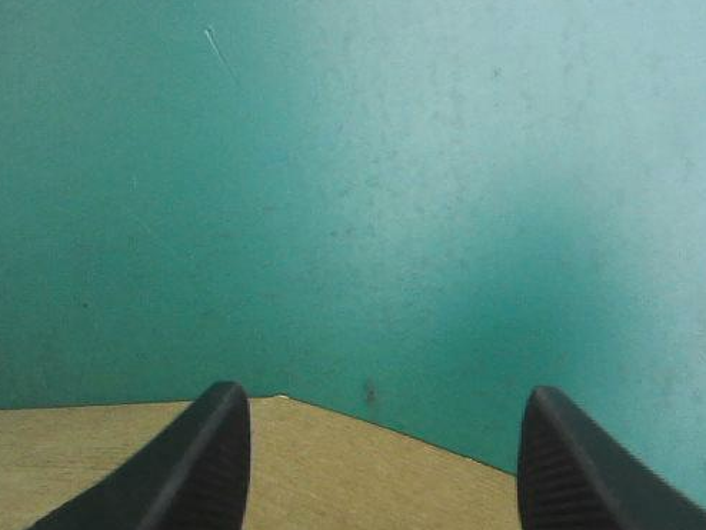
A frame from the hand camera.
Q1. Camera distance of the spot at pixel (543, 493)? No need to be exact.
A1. 106 mm

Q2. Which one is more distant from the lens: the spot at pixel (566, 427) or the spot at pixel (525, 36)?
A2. the spot at pixel (525, 36)

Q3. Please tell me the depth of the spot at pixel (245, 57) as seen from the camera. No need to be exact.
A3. 261 mm

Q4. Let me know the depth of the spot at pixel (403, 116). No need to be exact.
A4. 246 mm

